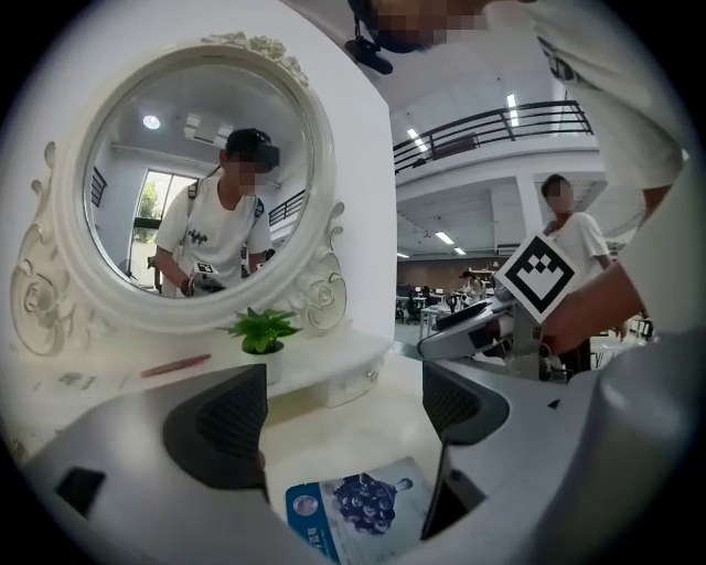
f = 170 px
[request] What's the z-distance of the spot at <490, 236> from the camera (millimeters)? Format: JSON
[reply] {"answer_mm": 3877}
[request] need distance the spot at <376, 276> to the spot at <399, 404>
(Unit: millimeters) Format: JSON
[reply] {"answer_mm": 385}
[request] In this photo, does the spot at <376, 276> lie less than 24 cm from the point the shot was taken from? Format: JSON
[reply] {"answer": false}
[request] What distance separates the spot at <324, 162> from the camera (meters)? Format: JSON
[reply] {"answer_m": 0.342}
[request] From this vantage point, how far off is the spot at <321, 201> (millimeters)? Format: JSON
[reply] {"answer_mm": 342}
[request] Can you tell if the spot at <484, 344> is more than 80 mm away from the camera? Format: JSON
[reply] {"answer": true}
